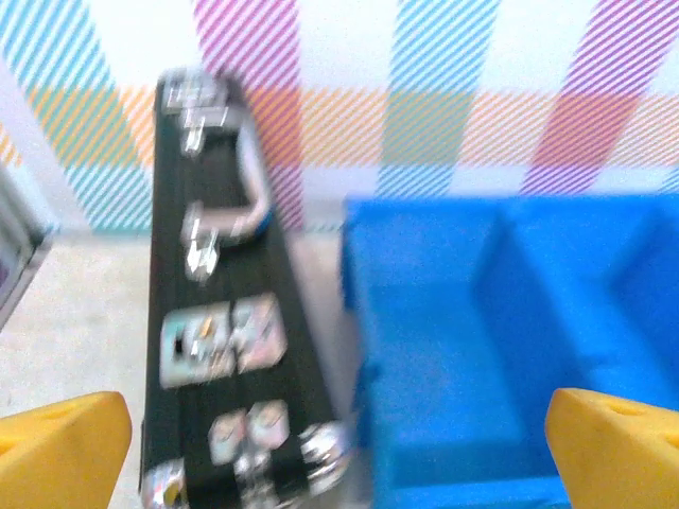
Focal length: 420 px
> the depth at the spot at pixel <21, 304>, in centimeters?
Depth: 41.9 cm.
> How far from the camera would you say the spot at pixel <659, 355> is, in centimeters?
I'd say 38.5 cm.
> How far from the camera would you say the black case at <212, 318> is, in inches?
Estimated at 6.0 in.
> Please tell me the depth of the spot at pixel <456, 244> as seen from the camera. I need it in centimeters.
About 40.2 cm from the camera.
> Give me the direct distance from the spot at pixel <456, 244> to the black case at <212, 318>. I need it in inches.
Best guess: 11.8 in.
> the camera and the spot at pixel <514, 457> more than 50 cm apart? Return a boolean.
false
